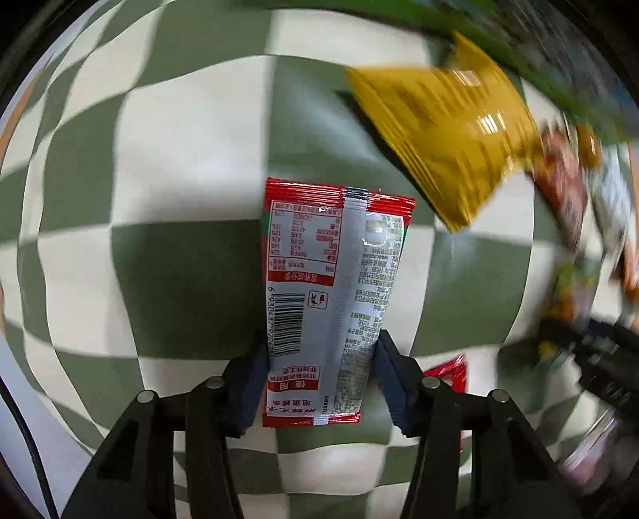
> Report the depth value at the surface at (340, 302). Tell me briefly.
It's roughly 3.7 inches from the lens.
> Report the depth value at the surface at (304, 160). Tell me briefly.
It's roughly 4.2 inches from the lens.
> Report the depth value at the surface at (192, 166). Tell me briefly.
It's roughly 3.9 inches from the lens.
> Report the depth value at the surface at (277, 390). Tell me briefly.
It's roughly 4.2 inches from the lens.
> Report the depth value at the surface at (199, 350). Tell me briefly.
It's roughly 4.6 inches from the lens.
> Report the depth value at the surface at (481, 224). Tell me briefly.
It's roughly 4.8 inches from the lens.
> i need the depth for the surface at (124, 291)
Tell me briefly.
The camera is 4.2 inches from the surface at (124, 291).
